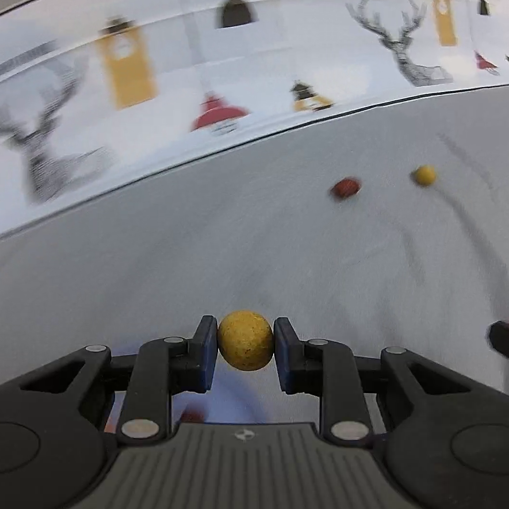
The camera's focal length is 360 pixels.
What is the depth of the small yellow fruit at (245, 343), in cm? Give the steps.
Real size ≈ 2.4 cm
Endpoints: (245, 310), (245, 370)
Size in pixels = 370 − 310 = 60 px
Depth = focal length × real size / size in pixels = 360 × 2.4 / 60 = 14.4 cm
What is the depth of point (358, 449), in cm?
5.4
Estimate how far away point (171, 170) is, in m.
0.423
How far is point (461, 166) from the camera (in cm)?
42.2
